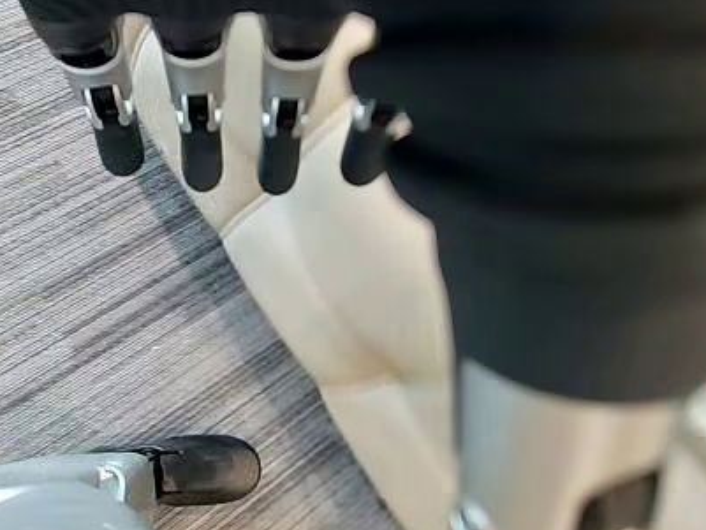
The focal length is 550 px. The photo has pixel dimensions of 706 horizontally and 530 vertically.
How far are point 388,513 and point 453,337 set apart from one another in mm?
617

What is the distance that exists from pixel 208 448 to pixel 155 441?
6.0 centimetres

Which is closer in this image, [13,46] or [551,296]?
[551,296]

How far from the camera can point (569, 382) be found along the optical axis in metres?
0.065

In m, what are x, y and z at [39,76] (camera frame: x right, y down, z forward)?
(-0.349, -0.210, 0.580)

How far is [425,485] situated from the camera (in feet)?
1.559

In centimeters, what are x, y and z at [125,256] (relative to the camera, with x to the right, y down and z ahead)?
(-25.0, -1.0, 58.0)

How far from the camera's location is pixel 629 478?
0.053 metres

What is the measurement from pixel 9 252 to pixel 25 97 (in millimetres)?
174

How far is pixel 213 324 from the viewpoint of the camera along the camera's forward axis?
0.602 metres

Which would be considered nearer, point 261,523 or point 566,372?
point 566,372

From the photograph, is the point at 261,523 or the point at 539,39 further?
the point at 261,523

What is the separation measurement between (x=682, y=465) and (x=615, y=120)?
0.272m

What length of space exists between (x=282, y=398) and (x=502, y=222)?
1.916 ft

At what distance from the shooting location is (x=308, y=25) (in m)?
0.101

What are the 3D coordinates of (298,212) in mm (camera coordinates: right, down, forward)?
(-43, -40, 417)

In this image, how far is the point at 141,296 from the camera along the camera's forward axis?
578 mm

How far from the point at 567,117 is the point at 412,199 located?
0.020 m

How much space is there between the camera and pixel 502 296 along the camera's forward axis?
6.3 cm

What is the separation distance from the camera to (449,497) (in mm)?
443

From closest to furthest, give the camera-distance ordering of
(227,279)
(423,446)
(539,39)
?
1. (539,39)
2. (423,446)
3. (227,279)

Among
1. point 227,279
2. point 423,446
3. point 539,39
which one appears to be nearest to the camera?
point 539,39

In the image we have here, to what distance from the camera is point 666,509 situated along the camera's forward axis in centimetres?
28.0
